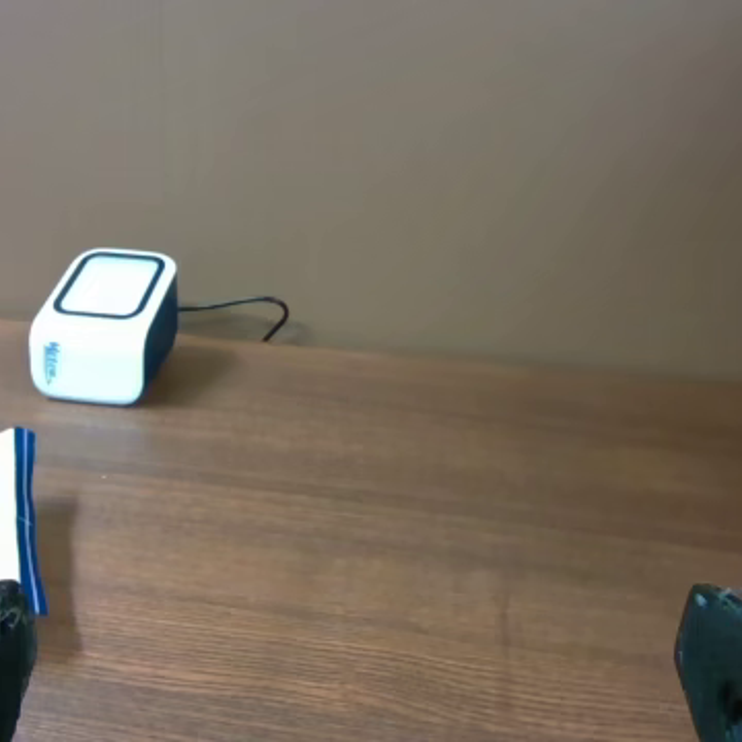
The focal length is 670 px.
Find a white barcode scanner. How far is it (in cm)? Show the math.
Pixel: (108, 318)
Endpoints: (35, 318), (177, 333)
Size in pixels = √((177 − 35)² + (333 − 318)²) = 143 px
Real size ≈ 10.7 cm
Distance from the camera = focal length × real size / size in pixels = 670 × 10.7 / 143 = 50.1 cm
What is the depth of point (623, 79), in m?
0.523
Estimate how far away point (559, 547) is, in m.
0.393
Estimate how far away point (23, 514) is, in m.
0.332
